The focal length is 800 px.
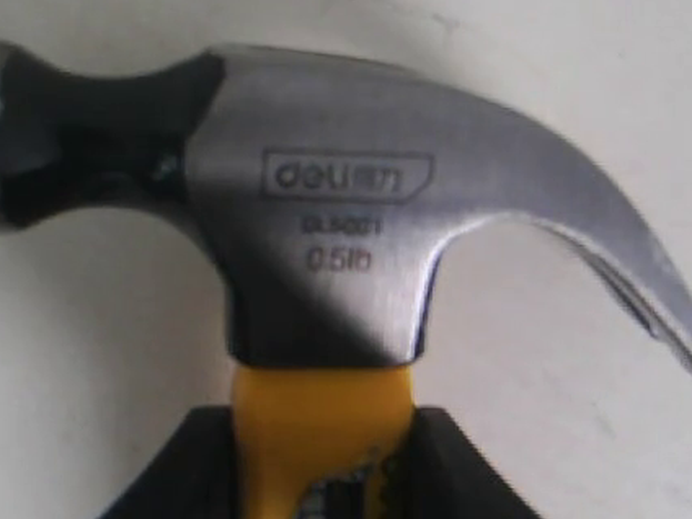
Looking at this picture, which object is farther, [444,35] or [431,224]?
[444,35]

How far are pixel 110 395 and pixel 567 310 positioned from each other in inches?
3.09

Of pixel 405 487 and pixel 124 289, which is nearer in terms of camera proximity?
pixel 405 487

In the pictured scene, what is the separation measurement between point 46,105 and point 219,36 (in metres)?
0.045

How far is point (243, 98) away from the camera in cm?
8.3

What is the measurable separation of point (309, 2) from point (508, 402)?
7.4cm

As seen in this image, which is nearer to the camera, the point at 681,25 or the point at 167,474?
the point at 167,474

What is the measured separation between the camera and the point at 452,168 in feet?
0.294

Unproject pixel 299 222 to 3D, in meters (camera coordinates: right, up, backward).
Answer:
(-0.005, 0.004, -0.086)

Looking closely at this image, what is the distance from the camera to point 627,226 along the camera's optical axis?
103 millimetres

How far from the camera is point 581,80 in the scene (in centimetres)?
12.6

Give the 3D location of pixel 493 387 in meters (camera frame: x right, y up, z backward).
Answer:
(0.025, -0.022, -0.139)

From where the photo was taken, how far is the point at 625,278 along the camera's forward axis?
107 mm

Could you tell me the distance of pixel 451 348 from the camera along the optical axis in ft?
0.449

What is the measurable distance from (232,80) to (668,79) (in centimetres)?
7.5

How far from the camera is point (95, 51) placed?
0.121 meters

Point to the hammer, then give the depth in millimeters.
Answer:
(319, 221), 87 millimeters

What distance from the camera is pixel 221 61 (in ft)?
0.282
